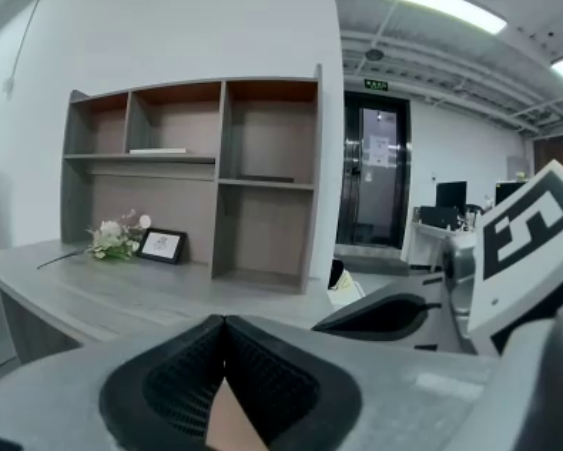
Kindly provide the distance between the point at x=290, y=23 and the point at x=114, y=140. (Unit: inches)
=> 30.8 in
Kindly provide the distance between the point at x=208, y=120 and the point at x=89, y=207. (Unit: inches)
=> 24.0 in
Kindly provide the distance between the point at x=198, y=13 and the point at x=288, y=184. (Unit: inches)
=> 30.1 in
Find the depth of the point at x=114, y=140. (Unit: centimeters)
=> 61.6 cm
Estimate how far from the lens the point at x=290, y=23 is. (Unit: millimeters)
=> 589 mm
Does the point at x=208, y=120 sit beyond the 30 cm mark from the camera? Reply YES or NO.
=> YES
